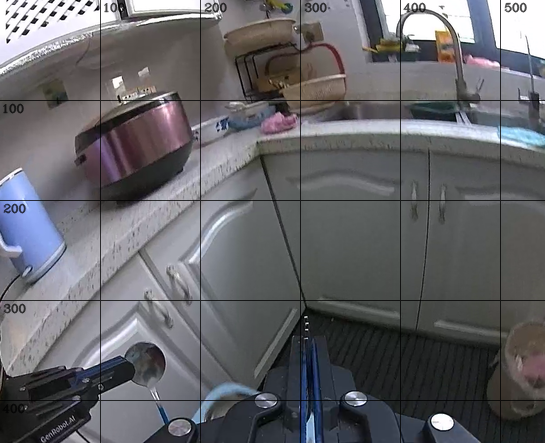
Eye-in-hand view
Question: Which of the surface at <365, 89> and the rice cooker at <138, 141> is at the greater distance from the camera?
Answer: surface at <365, 89>

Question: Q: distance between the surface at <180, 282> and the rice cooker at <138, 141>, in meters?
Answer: 0.320

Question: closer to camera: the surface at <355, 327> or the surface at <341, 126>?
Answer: surface at <341, 126>

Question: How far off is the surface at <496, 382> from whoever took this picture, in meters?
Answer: 0.527

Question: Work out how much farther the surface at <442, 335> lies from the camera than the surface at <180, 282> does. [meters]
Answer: 0.229

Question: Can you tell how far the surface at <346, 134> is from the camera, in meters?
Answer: 0.601

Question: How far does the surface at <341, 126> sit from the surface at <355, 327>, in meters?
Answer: 0.772

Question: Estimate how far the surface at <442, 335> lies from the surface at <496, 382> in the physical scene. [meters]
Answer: 0.282

